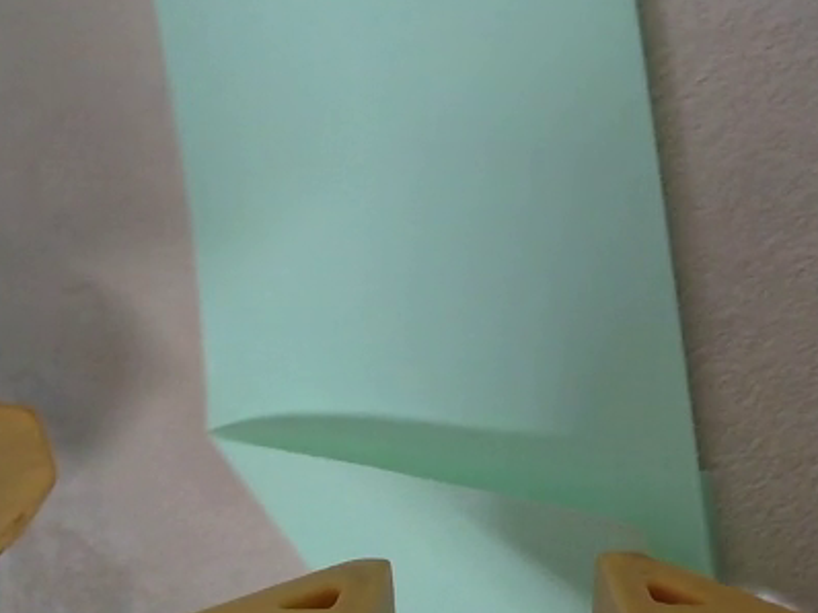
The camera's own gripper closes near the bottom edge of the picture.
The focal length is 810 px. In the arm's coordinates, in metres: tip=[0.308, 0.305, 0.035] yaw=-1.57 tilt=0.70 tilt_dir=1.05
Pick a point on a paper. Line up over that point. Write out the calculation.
Paper: pixel (412, 163)
Where the gripper would land: (591, 530)
Gap right in the picture: about -0.030 m
Gap up in the picture: about 0.050 m
Picture right, in the arm's axes = (cos(yaw), sin(yaw)) = (cos(-1.57), sin(-1.57)) = (0.001, -1.000)
Picture up, in the arm's axes = (-sin(yaw), cos(yaw)) = (1.000, 0.001)
Move = gap right * picture right + gap up * picture up = -0.030 * (0.001, -1.000) + 0.050 * (1.000, 0.001) = (0.050, 0.030) m
Goal = tip + move = (0.308, 0.305) + (0.050, 0.030) = (0.358, 0.335) m
Distance to move = sqrt(0.050^2 + 0.030^2) = 0.058 m
Lined up before the move (within 0.02 m)? 0.058 >= 0.02, so no
